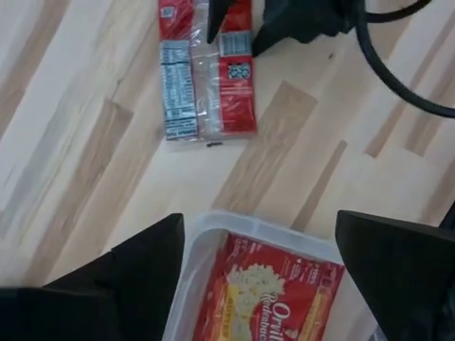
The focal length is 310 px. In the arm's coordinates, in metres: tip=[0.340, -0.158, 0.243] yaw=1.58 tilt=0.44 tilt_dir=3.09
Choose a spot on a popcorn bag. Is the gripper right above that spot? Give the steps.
Popcorn bag: pixel (207, 69)
Going straight down, the gripper lands at: (233, 209)
Error right in the picture ~ -0.031 m
Error up in the picture ~ 0.160 m
Picture right, in the arm's axes = (cos(yaw), sin(yaw)) = (cos(1.58), sin(1.58)) = (-0.009, 1.000)
Picture up, in the arm's axes = (-sin(yaw), cos(yaw)) = (-1.000, -0.009)
Move = error right * picture right + error up * picture up = -0.031 * (-0.009, 1.000) + 0.160 * (-1.000, -0.009) = (-0.160, -0.032) m
Goal = tip + move = (0.340, -0.158) + (-0.160, -0.032) = (0.180, -0.190) m
Distance to move = sqrt((-0.160)**2 + (-0.032)**2) = 0.163 m
Lined up (within 0.02 m)? 0.163 >= 0.02, so no
